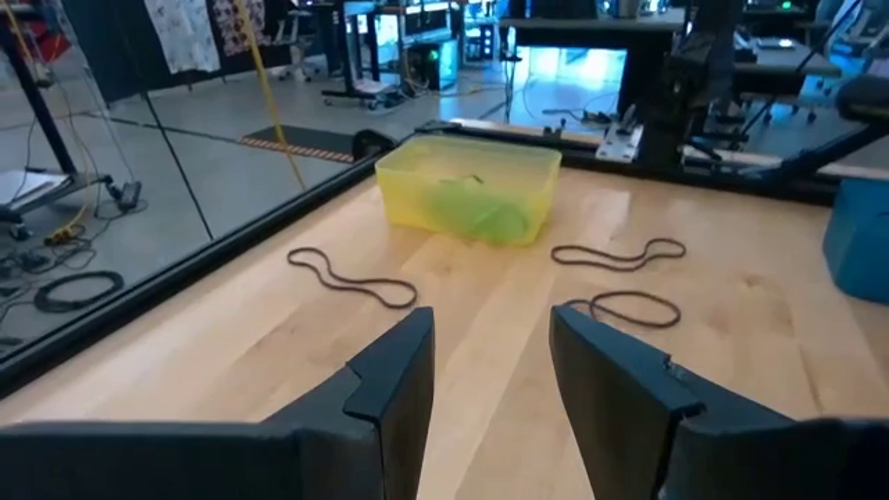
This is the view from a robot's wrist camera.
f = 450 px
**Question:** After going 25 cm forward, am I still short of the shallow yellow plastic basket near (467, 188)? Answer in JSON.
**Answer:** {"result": true}

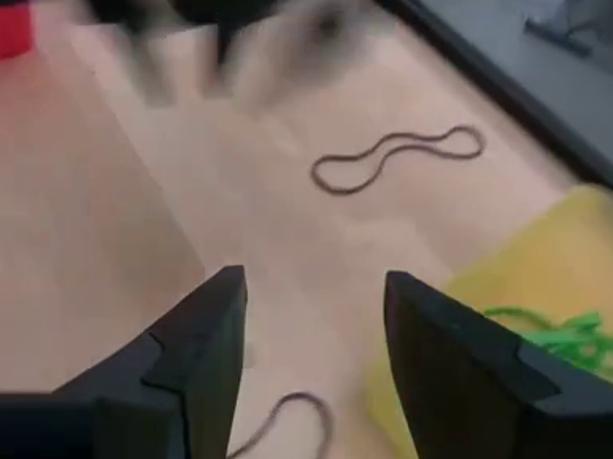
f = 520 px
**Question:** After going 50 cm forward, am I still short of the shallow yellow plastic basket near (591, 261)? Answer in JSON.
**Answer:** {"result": false}

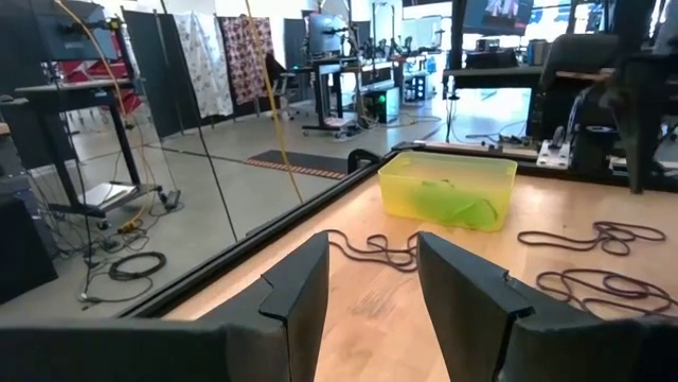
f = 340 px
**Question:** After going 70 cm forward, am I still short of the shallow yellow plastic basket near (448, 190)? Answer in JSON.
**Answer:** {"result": false}

